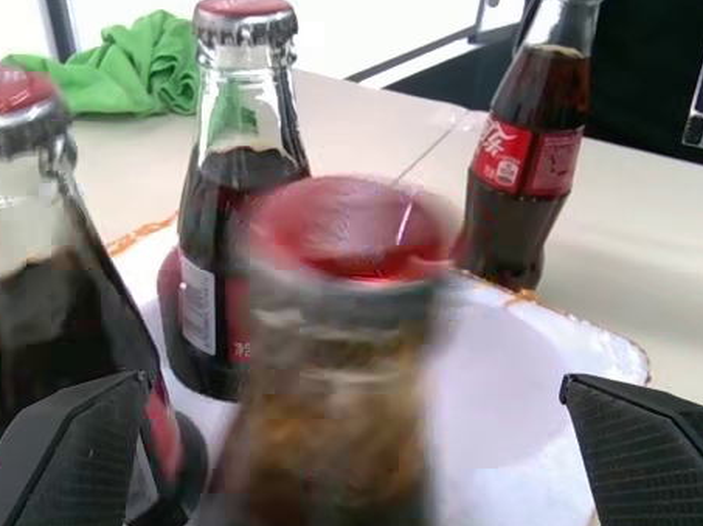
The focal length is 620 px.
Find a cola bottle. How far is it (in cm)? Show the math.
Position in the image: (522, 173)
Opposite edges: (491, 107), (581, 137)
Size in pixels = sqrt((581 - 491)^2 + (137 - 107)^2) = 95 px
Actual size: about 4.9 cm
Distance from the camera = focal length * actual size / size in pixels = 620 * 4.9 / 95 = 32.0 cm
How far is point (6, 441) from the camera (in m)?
0.072
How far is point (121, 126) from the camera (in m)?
0.580
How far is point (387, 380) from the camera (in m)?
0.088
